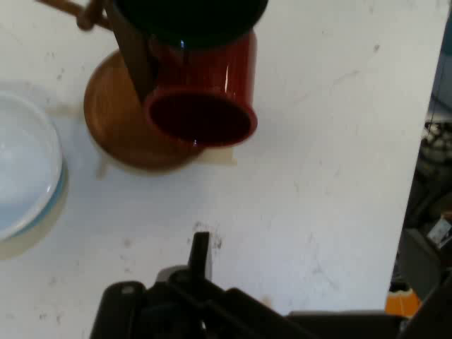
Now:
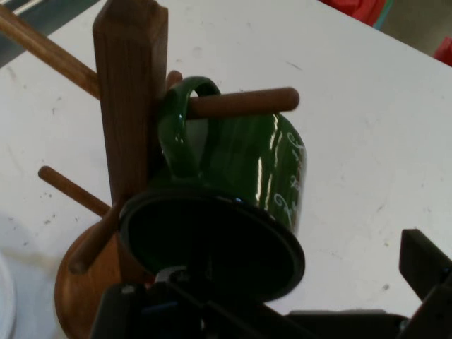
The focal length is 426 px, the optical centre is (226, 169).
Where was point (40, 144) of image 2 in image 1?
[26, 12]
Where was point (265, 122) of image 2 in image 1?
out of view
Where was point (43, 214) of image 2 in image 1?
[53, 72]
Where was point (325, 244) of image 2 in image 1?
[313, 29]
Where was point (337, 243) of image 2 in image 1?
[324, 24]
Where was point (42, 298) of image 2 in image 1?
[79, 137]
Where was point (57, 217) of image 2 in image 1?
[66, 71]
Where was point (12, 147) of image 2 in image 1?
[2, 22]
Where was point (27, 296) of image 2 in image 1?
[67, 138]
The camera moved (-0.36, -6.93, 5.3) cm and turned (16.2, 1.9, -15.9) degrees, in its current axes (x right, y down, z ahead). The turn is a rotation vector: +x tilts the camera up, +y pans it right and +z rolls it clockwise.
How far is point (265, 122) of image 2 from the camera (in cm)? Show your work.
Match in image 1: out of view, so can't triangulate
Estimated depth ≈ 20.7 cm
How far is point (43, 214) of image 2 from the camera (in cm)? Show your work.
Match in image 1: (53, 72)
Lens distortion: small
Without the rotation = (53, 72) rotated by (-16.2, -1.9, 15.9) degrees = (60, 148)
Shift in y = 148 - 214 = -66 px
Pixels from centre = 148 - 169 = -21 px
Depth = (focal length * move down - pixels from centre * move ahead) / shift = (426 * (-6.93) - (-21) * 5.3) / (-66) = (-2952.18 - (-111.3)) / (-66) = -2840.88 / (-66) = 43.0 cm
